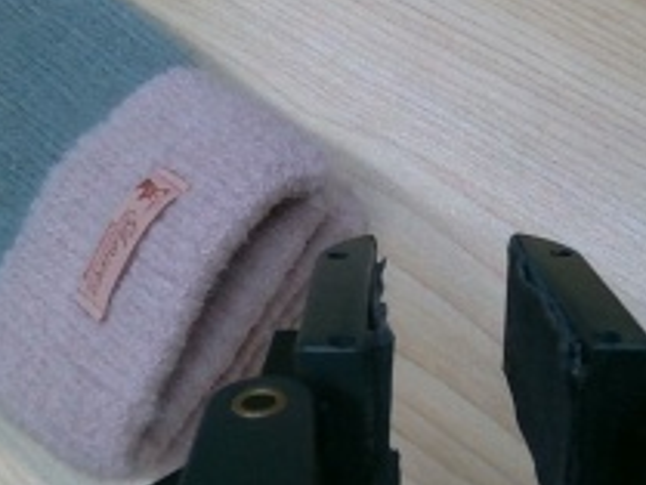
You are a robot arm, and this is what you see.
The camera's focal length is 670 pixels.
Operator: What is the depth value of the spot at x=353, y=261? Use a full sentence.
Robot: The spot at x=353, y=261 sits 98 millimetres from the camera.
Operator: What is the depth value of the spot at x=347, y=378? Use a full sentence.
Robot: The spot at x=347, y=378 sits 75 millimetres from the camera.
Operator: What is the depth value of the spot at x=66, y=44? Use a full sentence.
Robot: The spot at x=66, y=44 sits 195 millimetres from the camera.
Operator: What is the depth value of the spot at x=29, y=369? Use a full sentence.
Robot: The spot at x=29, y=369 sits 137 millimetres from the camera.
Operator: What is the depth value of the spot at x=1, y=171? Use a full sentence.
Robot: The spot at x=1, y=171 sits 182 millimetres from the camera.
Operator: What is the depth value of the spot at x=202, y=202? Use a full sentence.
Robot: The spot at x=202, y=202 sits 132 millimetres from the camera.
